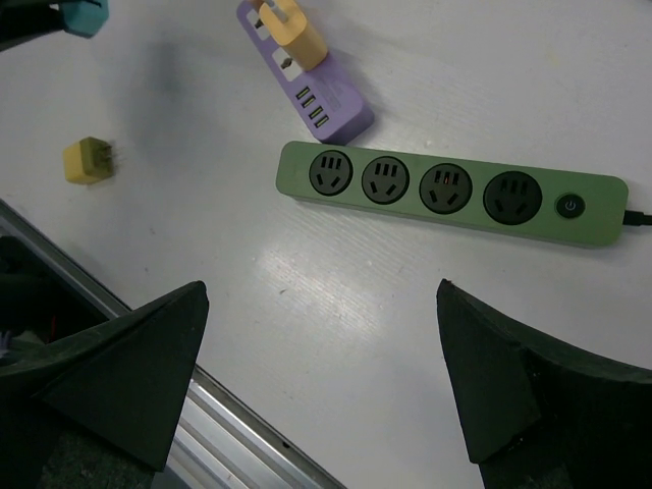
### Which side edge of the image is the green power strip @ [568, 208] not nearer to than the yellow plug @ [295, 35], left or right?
left

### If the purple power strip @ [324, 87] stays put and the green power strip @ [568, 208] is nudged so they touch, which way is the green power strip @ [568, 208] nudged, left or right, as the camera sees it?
left

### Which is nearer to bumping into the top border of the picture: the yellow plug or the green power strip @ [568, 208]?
the yellow plug

